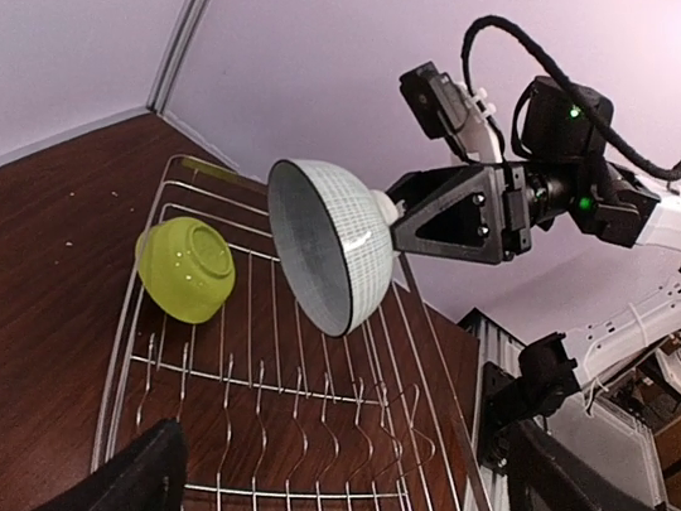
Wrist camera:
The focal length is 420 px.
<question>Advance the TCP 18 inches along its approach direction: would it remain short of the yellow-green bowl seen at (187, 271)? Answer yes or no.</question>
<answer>no</answer>
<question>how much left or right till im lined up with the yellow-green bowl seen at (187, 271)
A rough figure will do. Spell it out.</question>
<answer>left by six inches</answer>
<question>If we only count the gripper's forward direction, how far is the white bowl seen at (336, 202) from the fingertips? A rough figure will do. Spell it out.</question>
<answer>six inches</answer>
